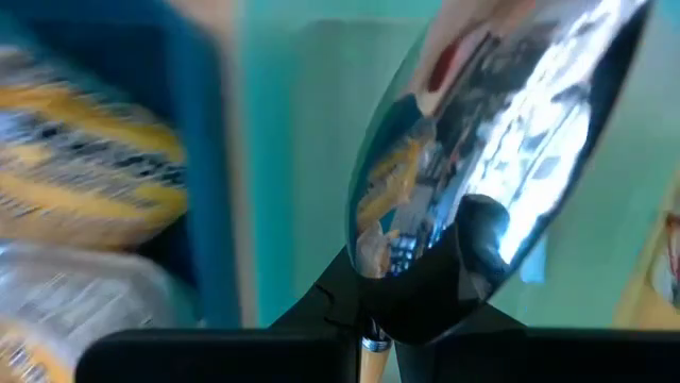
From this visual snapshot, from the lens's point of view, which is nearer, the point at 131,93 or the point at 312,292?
the point at 312,292

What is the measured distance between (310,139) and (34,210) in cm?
14.2

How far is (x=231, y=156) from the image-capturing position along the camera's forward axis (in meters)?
0.221

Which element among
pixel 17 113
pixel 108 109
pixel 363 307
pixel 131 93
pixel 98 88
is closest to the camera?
pixel 363 307

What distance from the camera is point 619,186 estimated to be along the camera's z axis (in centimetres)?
21.2

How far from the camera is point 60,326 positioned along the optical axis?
0.155 m

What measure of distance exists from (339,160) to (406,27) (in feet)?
0.280

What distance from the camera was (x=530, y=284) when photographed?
24.0 cm

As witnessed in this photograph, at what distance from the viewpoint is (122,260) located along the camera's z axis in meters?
0.194

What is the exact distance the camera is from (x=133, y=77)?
20.4cm

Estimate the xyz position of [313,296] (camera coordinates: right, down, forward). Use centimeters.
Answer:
(-0.6, 2.0, 6.9)

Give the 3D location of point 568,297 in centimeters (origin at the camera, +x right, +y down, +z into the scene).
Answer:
(16.0, 7.3, 24.1)

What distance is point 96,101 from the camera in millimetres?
151

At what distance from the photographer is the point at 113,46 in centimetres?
19.8

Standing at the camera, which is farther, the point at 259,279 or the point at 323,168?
the point at 259,279

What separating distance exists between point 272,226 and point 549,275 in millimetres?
194

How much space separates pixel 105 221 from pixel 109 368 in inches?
7.11
